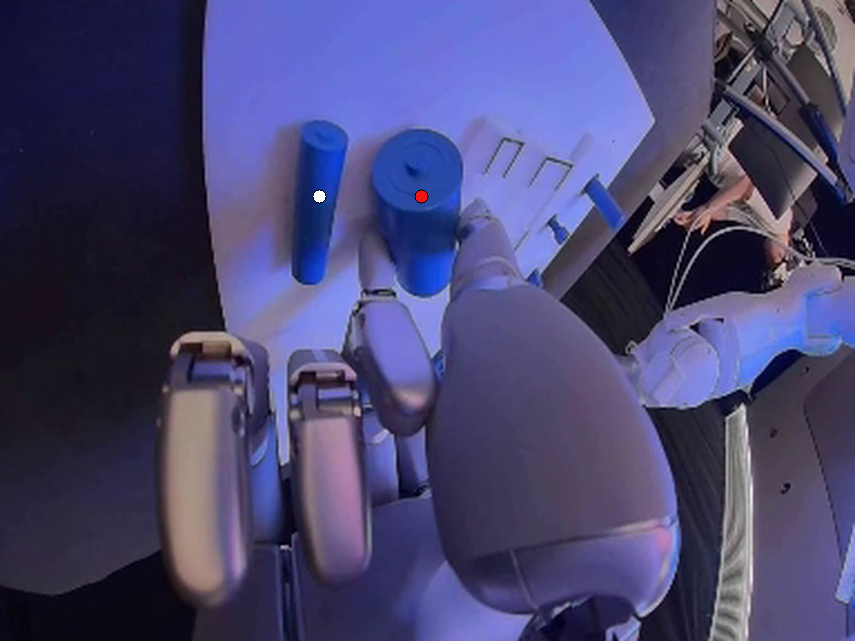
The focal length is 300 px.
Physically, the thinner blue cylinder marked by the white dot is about 0.05 m in length.
